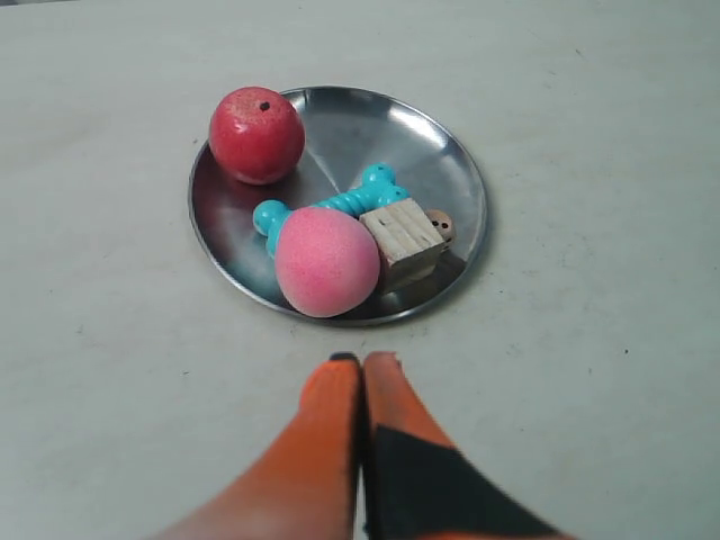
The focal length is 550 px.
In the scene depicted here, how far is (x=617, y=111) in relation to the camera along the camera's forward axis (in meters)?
0.614

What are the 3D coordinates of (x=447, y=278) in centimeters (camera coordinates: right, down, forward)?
(7.3, 2.7, 45.3)

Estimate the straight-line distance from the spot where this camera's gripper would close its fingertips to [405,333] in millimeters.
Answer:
316

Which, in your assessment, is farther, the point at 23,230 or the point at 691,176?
the point at 691,176

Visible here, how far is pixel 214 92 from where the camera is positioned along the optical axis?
55.7 centimetres

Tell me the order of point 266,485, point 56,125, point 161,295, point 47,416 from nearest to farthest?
point 266,485
point 47,416
point 161,295
point 56,125

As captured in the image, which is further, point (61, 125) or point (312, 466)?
point (61, 125)

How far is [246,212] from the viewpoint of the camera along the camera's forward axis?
0.476 metres

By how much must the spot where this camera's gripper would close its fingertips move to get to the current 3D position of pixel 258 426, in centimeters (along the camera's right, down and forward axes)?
(-7.0, 9.2, 26.0)

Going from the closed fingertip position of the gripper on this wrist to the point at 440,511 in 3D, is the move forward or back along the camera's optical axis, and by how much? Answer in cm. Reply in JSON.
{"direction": "back", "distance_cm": 5.6}

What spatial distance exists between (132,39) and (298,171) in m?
0.247

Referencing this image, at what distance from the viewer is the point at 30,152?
0.487 metres

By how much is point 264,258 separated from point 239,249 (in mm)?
23

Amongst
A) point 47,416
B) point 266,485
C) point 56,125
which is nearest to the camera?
point 266,485

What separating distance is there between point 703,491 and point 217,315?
1.216ft

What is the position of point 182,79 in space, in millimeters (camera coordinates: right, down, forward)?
(-177, -167, 562)

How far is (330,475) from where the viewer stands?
72 mm

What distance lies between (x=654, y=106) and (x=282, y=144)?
43.5 centimetres

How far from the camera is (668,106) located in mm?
629

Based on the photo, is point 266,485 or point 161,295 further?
point 161,295

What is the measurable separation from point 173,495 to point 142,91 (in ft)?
1.236

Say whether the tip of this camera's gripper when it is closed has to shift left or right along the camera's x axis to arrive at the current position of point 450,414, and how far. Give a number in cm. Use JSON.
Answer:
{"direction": "right", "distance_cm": 6.5}

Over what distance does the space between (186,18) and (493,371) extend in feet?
1.620

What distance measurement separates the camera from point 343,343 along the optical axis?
0.421 metres

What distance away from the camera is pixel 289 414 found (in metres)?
0.387

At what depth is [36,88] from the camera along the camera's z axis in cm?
53.1

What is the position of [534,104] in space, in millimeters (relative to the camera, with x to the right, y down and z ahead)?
(192, -153, 605)
